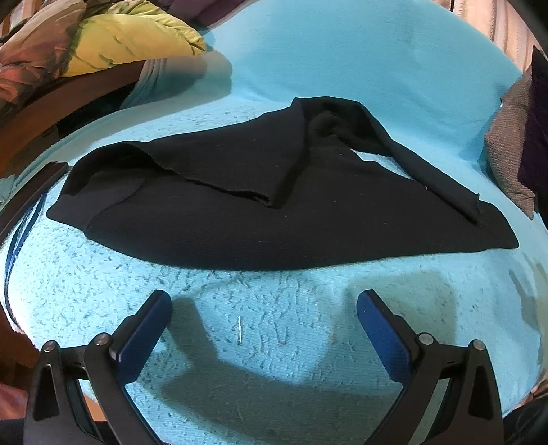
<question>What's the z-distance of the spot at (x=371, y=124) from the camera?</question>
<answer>27.4 cm</answer>
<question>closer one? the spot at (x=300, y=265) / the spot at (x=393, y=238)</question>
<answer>The spot at (x=300, y=265)</answer>
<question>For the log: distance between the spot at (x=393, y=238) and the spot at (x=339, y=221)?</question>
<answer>5.1 cm</answer>
